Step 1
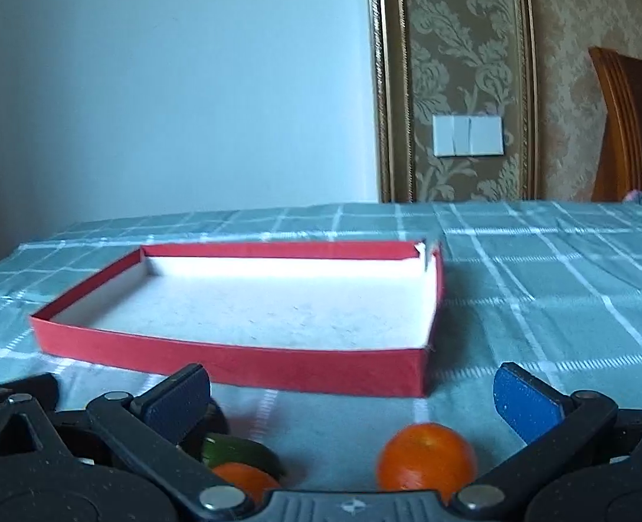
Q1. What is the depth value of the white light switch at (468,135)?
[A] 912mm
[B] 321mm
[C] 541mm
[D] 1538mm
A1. A

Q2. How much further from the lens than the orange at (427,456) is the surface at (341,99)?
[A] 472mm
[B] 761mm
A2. B

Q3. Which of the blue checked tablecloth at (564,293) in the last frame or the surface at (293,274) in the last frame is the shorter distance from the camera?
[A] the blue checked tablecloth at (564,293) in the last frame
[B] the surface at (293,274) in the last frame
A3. A

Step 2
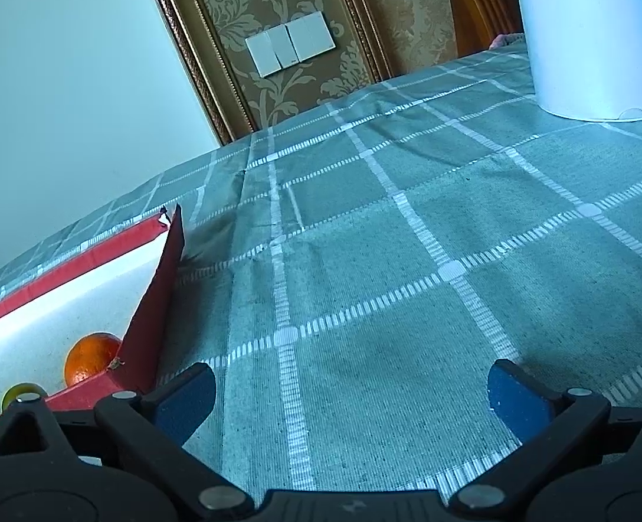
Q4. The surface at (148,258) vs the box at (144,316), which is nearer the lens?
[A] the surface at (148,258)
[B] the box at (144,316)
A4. B

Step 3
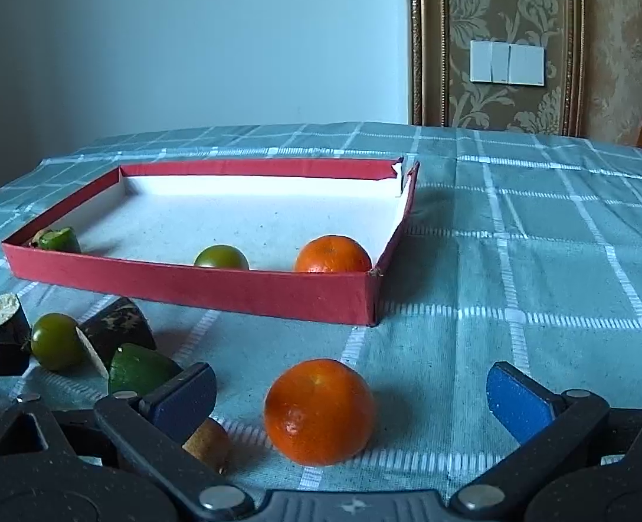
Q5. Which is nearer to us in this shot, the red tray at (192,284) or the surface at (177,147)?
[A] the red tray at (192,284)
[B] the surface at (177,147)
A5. A

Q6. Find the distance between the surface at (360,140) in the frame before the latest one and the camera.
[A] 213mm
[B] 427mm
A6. B

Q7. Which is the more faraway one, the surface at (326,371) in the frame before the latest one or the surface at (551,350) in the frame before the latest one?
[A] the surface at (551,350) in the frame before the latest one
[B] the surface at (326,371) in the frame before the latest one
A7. B

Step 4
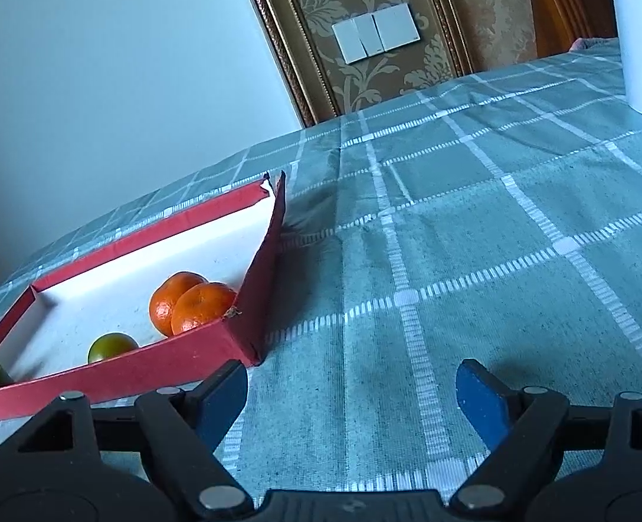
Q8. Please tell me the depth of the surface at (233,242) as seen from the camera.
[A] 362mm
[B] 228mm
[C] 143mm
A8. A

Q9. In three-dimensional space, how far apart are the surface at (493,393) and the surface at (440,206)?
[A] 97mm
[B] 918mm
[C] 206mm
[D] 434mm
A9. C

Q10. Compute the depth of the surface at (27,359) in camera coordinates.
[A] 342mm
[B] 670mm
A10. A

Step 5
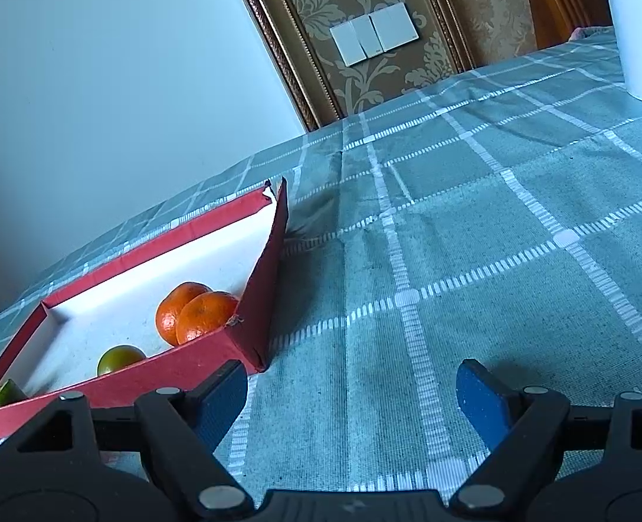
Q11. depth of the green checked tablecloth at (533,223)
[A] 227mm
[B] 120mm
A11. A

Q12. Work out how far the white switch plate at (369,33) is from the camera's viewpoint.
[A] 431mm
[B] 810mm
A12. B

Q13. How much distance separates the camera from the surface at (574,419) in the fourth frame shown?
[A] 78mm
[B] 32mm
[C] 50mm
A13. A

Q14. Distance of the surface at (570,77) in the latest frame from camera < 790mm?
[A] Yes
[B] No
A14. A

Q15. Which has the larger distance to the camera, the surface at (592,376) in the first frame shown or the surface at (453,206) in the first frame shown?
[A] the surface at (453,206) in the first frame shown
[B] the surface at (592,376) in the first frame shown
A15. A

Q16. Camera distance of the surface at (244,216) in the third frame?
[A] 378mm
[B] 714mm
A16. A

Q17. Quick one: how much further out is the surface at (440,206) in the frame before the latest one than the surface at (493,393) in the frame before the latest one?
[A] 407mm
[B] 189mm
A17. B

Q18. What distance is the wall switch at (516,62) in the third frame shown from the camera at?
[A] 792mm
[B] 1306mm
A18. A

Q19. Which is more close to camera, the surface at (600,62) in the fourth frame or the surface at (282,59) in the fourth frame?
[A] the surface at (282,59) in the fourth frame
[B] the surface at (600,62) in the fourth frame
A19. B

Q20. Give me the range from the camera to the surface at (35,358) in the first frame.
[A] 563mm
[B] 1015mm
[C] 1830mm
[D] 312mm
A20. D

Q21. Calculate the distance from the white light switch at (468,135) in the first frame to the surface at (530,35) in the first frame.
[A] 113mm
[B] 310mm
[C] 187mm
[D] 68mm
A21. B

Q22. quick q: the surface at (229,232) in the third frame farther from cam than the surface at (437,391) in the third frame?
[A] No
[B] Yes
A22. B

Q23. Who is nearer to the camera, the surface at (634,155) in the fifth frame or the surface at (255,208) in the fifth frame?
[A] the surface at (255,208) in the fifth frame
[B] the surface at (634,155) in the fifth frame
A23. B

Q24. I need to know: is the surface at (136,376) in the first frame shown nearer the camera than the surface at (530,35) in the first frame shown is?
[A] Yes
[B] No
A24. A

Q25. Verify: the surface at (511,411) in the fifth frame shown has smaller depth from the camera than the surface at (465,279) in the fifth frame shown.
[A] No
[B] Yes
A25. B

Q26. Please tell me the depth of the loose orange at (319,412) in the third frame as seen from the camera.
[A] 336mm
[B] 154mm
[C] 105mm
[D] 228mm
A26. B

